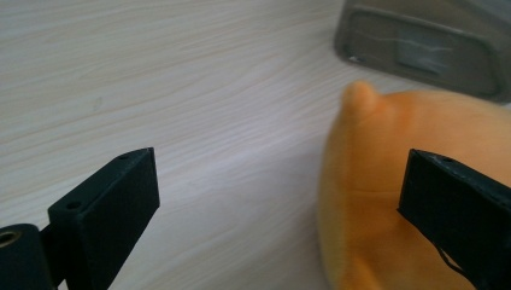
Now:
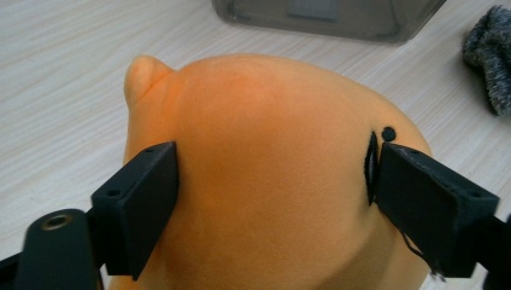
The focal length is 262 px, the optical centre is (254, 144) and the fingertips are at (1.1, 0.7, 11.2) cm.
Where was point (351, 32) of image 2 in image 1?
[456, 86]
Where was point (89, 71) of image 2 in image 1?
[230, 83]
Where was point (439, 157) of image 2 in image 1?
out of view
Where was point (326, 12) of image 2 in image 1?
[431, 66]
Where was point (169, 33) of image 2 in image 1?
[295, 62]
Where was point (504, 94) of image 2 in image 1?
out of view
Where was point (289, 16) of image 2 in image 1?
[399, 64]
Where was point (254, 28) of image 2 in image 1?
[369, 69]
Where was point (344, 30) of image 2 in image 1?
[450, 84]
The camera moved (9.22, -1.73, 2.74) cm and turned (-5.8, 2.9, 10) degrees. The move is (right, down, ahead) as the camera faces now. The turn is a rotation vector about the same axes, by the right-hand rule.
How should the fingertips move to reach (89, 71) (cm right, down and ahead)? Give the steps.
Same point in image 1: (230, 83)
Lens distortion: small
Without the rotation = (230, 83) rotated by (5.8, -2.9, -10) degrees = (203, 60)
Disparity in x = 203 - 89 = 114 px
Pixels from centre = 203 - 254 = -51 px
Depth = (focal length * move right - pixels from centre * move ahead) / disparity = (262 * 9.22 - (-51) * 2.74) / 114 = (2415.64 - (-139.74)) / 114 = 2555.38 / 114 = 22.4 cm
Right of the camera = (x - centre x) * depth / focal length = (89 - 254) * 22.4 / 262 = -14.1 cm
Down from the camera = (y - centre y) * depth / focal length = (71 - 144) * 22.4 / 262 = -6.2 cm
Offset = (right, down, depth) - fingertips = (-14.1, -6.2, 22.4) - (1.1, 0.7, 11.2) = (-15.2, -6.9, 11.2) cm
Would the fingertips close on that exact spot? no
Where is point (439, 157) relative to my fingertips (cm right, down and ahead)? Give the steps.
Same point in image 1: out of view, so can't triangulate
Depth ≈ 19.3 cm
Right of the camera ≈ 13.8 cm
Down from the camera ≈ 1.0 cm
Offset = (right, down, depth) - fingertips = (13.8, 1.0, 19.3) - (1.1, 0.7, 11.2) = (12.7, 0.3, 8.1) cm
Would the fingertips close on that exact spot? no
